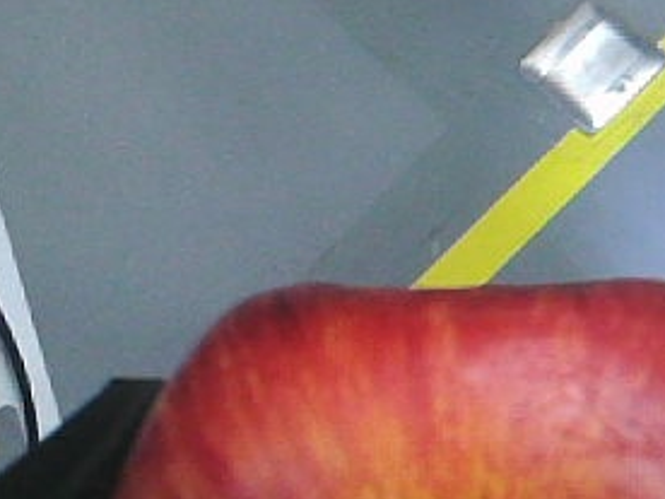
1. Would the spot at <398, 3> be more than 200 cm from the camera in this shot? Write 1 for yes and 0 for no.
0
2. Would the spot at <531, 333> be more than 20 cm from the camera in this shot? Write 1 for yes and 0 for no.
0
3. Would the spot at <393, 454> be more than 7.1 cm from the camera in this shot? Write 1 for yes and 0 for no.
1
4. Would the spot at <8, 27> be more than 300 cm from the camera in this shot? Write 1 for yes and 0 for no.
0
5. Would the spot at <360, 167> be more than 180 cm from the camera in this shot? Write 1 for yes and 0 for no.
0
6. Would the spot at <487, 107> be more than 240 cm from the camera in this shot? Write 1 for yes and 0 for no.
0
